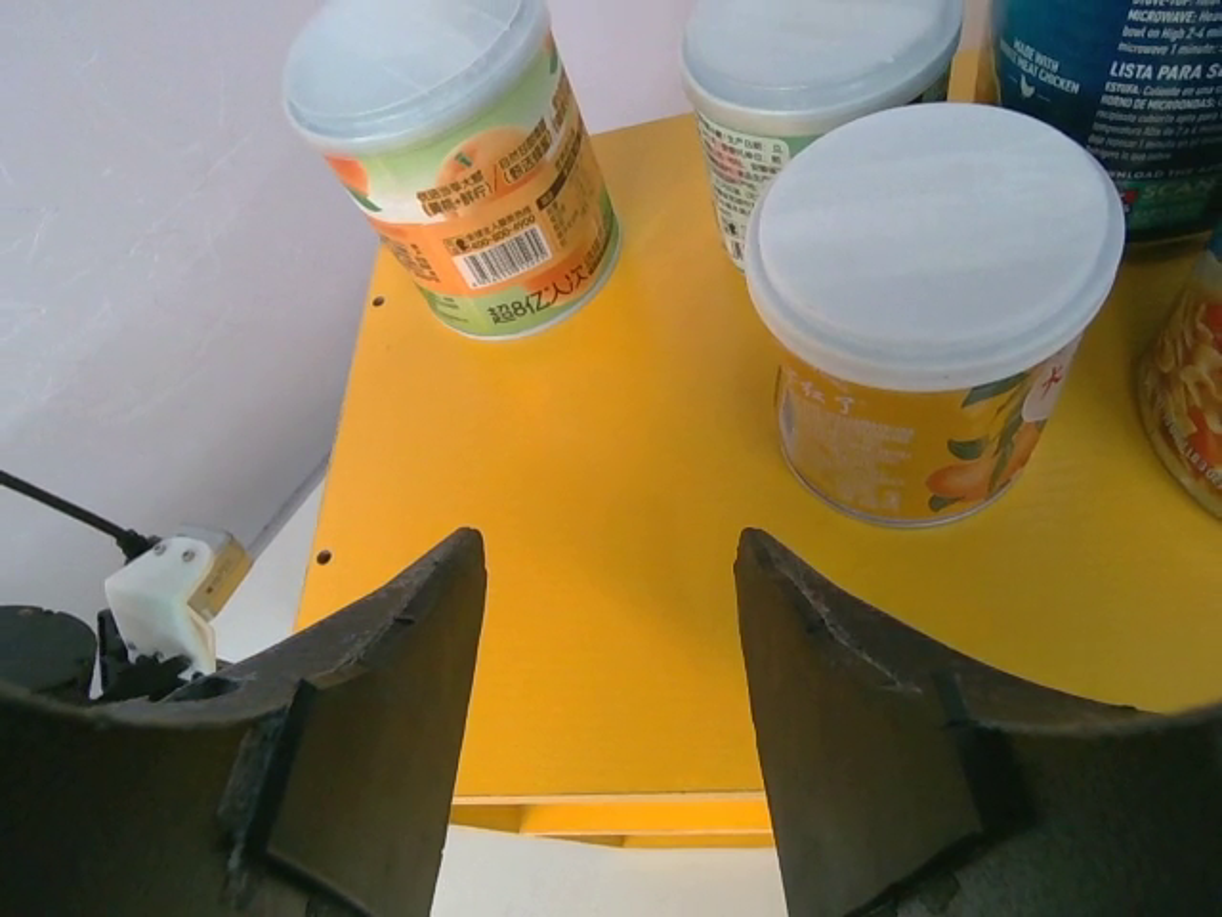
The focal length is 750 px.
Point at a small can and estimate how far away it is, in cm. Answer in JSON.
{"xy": [440, 106], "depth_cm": 18.1}
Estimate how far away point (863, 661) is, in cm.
8.3
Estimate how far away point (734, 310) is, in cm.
23.3
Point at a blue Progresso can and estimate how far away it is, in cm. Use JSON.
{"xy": [1121, 75], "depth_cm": 16.4}
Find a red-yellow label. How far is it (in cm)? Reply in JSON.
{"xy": [892, 457], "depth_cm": 15.5}
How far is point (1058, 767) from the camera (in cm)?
4.7
